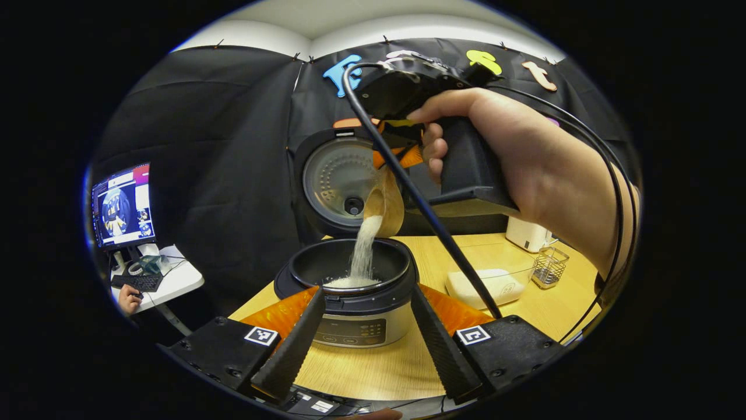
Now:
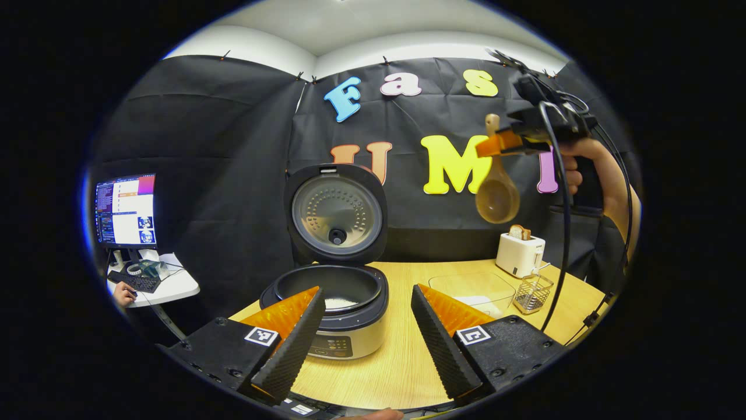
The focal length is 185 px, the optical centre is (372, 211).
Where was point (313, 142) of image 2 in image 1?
[314, 118]
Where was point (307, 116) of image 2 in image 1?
[306, 94]
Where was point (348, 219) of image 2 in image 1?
[365, 185]
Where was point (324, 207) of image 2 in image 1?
[339, 175]
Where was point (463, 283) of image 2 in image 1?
[478, 256]
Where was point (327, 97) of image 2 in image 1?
[327, 74]
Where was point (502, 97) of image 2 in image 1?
[506, 76]
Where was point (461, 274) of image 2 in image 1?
[474, 248]
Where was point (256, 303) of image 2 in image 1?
[269, 288]
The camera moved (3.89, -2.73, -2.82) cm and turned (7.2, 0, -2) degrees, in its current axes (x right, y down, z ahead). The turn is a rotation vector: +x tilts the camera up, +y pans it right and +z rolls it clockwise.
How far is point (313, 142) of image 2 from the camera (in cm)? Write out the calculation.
In image 1: (314, 118)
Lens distortion: too large to triangulate
Depth ~ 90.7 cm
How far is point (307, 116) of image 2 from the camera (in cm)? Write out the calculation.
In image 1: (306, 94)
Lens distortion: too large to triangulate
Depth ~ 92.1 cm
